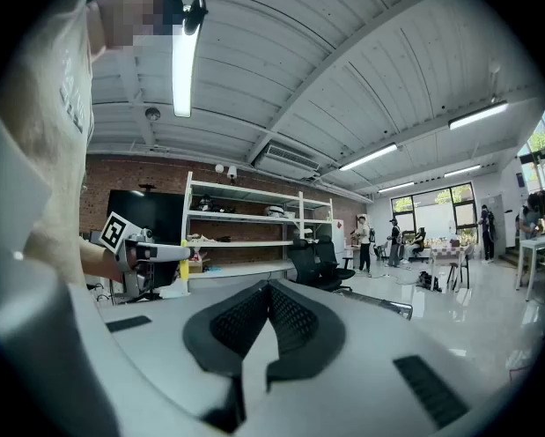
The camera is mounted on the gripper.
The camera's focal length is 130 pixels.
[INFO] camera-to-spot at pixel (286, 233) distance: 3.1m
[INFO] the spot at pixel (202, 131) range from camera: 2.0m
[INFO] distance from camera to the spot at pixel (246, 190): 2.1m
[INFO] farthest of the spot at pixel (252, 255) and the spot at pixel (231, 278): the spot at pixel (252, 255)
[INFO] the spot at pixel (239, 197)-the spot at pixel (224, 238) closer to camera: the spot at pixel (224, 238)
[INFO] the spot at pixel (202, 131) distance from the spot at pixel (239, 197): 1.4m
